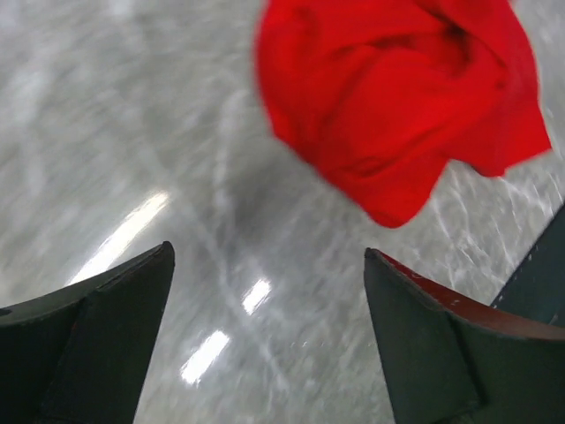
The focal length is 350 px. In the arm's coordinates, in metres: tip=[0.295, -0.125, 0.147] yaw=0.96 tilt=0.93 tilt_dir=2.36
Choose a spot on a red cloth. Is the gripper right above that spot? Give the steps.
Red cloth: pixel (383, 90)
Where the gripper would land: (239, 240)
Gap right in the image ≈ 0.080 m
Gap up in the image ≈ 0.097 m
Image right, in the arm's axes = (cos(yaw), sin(yaw)) = (cos(0.96), sin(0.96)) = (0.574, 0.819)
Image up, in the arm's axes = (-sin(yaw), cos(yaw)) = (-0.819, 0.574)
Move = gap right · image right + gap up · image up = 0.080 · (0.574, 0.819) + 0.097 · (-0.819, 0.574) = (-0.034, 0.121) m
Target = tip + move = (0.295, -0.125) + (-0.034, 0.121) = (0.261, -0.004) m
Length of the move = √((-0.034)² + 0.121²) = 0.126 m
Lined up (within 0.02 m)? 0.126 ≥ 0.02, so no
